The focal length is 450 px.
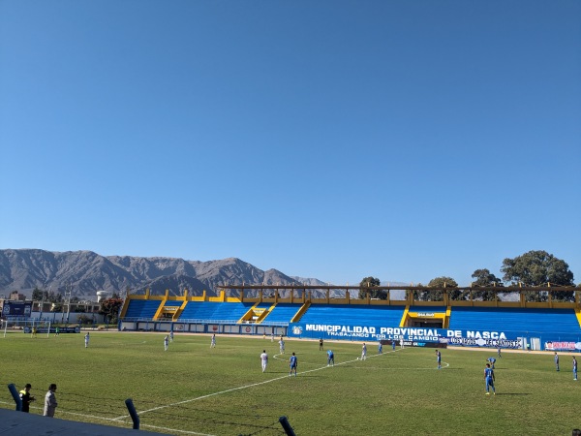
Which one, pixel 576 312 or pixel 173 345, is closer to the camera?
pixel 173 345

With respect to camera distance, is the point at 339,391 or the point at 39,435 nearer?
the point at 39,435

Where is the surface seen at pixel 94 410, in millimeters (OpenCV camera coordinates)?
(-8364, 8199, 19406)

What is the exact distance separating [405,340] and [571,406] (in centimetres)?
4742

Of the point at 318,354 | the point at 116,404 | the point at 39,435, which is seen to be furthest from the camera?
the point at 318,354

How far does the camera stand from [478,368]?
131 ft

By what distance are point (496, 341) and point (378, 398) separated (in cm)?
5173

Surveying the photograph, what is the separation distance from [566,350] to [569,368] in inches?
968

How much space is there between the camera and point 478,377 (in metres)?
33.8

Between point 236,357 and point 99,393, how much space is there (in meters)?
22.9

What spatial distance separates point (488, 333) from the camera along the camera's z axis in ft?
227

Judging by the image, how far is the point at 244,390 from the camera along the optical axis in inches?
994

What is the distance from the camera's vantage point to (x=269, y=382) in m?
29.1

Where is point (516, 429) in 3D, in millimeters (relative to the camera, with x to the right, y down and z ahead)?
(8814, 8247, 17734)

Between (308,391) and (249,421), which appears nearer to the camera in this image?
(249,421)

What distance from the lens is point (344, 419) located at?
18.9 m

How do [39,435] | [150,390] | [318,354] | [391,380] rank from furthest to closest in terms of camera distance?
[318,354] > [391,380] > [150,390] > [39,435]

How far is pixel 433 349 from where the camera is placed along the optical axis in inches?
2511

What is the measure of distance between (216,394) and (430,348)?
49.0 meters

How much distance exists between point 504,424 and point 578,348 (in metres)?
54.6

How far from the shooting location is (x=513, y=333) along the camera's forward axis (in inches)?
2616

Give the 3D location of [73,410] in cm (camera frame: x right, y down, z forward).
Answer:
(-916, 810, 1917)

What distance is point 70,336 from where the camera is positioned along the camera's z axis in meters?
70.2
